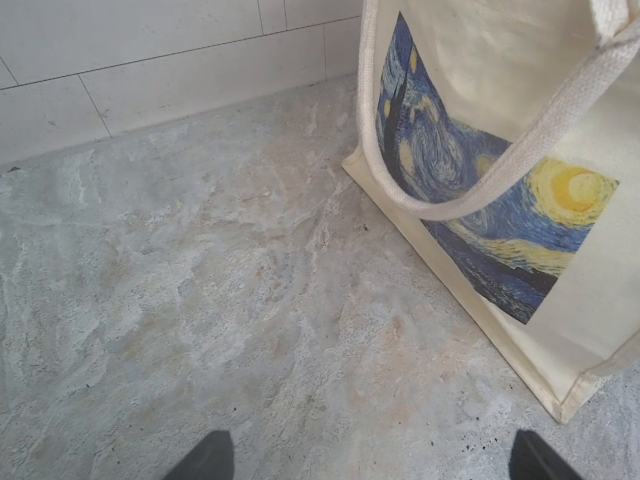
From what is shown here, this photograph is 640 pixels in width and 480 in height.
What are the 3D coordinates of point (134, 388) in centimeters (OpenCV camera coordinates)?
(-14.8, 11.3, 33.6)

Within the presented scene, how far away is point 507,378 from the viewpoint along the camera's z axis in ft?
1.023

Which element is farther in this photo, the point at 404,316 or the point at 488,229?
the point at 404,316

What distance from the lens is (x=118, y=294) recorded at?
0.387 meters

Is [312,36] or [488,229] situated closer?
[488,229]

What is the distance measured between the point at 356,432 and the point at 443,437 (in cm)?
7.0

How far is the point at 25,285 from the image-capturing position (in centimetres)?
40.0

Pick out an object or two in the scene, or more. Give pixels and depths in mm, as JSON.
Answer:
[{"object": "table", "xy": [142, 284], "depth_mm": 392}]

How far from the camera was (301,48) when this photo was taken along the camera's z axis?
57.2 cm

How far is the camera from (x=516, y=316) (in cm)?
27.7

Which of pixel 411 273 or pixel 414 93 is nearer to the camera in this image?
pixel 414 93

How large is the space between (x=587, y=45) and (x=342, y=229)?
0.298 meters

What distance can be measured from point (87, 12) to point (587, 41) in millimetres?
525

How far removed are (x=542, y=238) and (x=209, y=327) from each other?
28.7cm

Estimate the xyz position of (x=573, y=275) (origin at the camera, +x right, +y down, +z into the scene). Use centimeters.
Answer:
(16.1, 2.2, 21.6)

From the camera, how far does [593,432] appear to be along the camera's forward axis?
0.283 meters

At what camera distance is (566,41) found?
0.144m

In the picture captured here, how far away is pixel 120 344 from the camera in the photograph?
35.9cm
